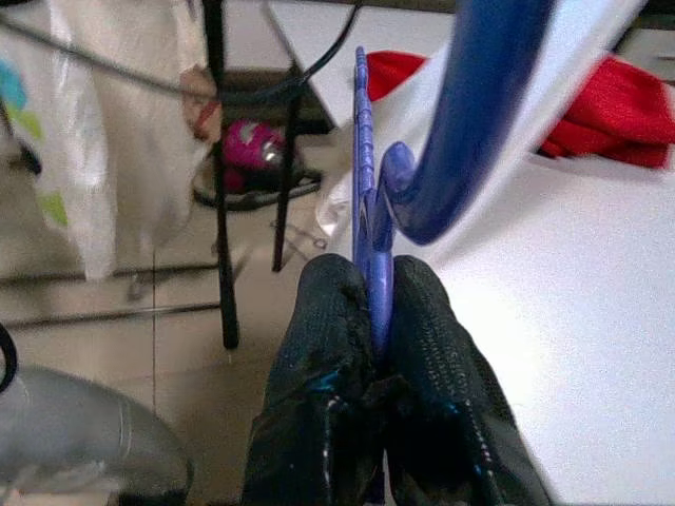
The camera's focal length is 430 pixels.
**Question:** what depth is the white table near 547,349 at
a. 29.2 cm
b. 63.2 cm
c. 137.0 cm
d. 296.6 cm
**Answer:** a

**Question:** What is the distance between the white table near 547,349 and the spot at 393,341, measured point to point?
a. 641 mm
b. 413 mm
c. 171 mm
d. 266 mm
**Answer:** d

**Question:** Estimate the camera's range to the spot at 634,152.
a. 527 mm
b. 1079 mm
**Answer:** a

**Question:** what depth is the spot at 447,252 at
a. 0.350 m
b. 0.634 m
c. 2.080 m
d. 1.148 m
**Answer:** a

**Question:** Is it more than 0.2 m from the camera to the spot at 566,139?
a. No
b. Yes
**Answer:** b

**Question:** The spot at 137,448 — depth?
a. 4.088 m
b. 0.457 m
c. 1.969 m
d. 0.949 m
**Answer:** b

